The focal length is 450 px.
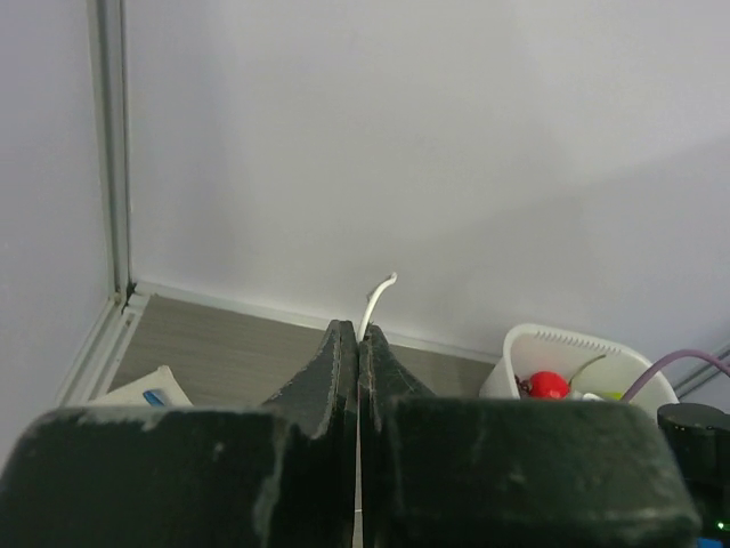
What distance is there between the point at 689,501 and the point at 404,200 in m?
0.659

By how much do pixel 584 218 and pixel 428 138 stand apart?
29.4 centimetres

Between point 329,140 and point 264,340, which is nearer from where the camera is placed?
point 329,140

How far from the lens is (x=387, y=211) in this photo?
2.268 feet

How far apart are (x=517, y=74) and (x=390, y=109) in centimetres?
16.2

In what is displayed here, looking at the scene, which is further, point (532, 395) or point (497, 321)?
point (497, 321)

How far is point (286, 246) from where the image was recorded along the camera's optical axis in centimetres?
73.6

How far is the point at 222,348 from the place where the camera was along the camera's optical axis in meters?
0.728

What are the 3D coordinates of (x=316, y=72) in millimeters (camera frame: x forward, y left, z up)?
(548, 61, 251)

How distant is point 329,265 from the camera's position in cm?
76.5

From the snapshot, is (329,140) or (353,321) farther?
(353,321)

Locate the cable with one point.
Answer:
[375, 296]

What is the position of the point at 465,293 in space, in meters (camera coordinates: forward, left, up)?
(0.817, -0.182, -0.032)

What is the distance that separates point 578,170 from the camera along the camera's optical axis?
0.645 m

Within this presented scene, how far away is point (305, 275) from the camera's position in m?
0.781

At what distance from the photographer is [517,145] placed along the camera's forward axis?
2.025 ft

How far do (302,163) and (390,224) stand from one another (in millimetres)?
167

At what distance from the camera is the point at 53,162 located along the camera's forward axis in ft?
1.536
